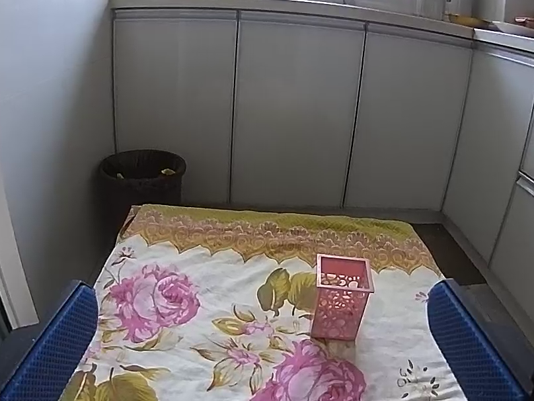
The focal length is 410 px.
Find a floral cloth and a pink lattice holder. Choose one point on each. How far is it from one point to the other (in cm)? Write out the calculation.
Floral cloth: at (200, 374), depth ≈ 47.7 cm
Pink lattice holder: at (329, 317), depth ≈ 53.8 cm
Gap across the image ≈ 18.2 cm
Depth gap = 53.8 - 47.7 = 6.1 cm
Total distance = √(gap across the image² + depth gap²) = √(18.2² + 6.1²) = 19.2 cm
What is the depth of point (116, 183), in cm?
104.8
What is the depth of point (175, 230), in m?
0.779
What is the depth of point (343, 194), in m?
1.439
